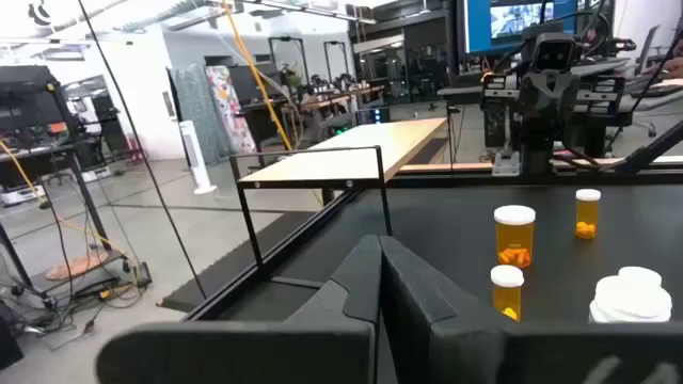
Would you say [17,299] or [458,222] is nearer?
[458,222]

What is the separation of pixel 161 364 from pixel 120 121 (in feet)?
20.68

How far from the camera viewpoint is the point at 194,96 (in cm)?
475.4

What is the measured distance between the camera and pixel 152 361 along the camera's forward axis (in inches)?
1.41

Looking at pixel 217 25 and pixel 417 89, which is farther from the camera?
pixel 217 25

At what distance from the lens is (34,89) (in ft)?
7.31

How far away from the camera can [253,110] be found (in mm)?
4687

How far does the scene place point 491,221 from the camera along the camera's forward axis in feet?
1.83

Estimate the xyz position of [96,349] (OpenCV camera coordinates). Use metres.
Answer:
(-1.286, 0.797, 1.775)

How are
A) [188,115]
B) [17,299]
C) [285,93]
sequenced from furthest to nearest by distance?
[188,115]
[285,93]
[17,299]

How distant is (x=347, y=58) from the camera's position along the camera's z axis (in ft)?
15.99

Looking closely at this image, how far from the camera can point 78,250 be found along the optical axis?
9.440 ft

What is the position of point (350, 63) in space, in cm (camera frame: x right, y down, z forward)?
(8.7, -187.6, 489.4)

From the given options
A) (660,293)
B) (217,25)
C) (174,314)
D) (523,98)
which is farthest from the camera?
(217,25)

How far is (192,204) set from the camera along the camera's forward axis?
413.0 cm

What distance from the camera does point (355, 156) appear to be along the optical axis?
484 millimetres

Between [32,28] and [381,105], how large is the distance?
15.859 feet

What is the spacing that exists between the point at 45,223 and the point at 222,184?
6.361ft

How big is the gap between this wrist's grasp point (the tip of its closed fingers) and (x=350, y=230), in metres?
0.50

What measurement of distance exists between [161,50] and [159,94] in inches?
25.15

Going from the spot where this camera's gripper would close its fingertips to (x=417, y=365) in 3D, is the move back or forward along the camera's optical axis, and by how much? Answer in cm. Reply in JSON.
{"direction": "back", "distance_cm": 4.5}

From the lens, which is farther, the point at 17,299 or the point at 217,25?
the point at 217,25

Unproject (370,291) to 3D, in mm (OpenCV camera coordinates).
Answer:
(5, 19, 70)

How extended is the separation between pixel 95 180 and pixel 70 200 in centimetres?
95.5

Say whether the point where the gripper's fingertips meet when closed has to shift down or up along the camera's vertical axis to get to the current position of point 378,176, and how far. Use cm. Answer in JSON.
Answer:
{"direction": "up", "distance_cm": 3.9}

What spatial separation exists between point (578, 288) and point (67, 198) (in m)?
5.45

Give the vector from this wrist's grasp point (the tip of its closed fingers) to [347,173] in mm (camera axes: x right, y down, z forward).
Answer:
(-7, -45, 296)
